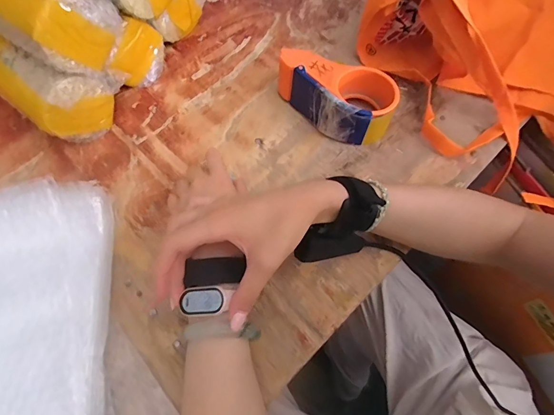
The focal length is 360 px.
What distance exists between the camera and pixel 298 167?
446 millimetres

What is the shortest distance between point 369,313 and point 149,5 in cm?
58.4

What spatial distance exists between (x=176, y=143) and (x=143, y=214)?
0.344 ft

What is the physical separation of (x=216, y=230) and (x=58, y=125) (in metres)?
0.277

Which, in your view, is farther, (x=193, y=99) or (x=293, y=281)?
(x=193, y=99)

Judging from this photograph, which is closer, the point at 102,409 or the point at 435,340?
the point at 102,409

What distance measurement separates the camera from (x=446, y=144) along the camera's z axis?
17.29 inches

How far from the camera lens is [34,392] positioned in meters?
0.287

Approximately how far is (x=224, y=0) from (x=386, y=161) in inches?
15.37

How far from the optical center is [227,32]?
0.564m

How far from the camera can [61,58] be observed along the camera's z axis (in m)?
0.389

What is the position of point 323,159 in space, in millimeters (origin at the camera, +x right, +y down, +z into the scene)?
(59, -61, 449)

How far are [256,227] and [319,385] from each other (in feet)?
2.730

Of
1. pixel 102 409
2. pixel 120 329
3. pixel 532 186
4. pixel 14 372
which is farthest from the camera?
pixel 532 186

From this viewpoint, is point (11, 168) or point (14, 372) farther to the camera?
point (11, 168)

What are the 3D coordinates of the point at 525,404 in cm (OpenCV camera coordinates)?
(34.3, 27.1, 49.2)

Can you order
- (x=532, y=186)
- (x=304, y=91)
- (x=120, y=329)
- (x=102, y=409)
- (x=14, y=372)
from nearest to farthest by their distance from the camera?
(x=14, y=372) < (x=102, y=409) < (x=120, y=329) < (x=304, y=91) < (x=532, y=186)

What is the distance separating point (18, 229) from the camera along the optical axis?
34.7cm

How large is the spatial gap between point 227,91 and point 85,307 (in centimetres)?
33.3

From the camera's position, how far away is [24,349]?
0.302 meters

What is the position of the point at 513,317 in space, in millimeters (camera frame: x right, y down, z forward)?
(410, 190, 617)

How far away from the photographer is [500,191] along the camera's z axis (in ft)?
1.672

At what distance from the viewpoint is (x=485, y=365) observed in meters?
0.525
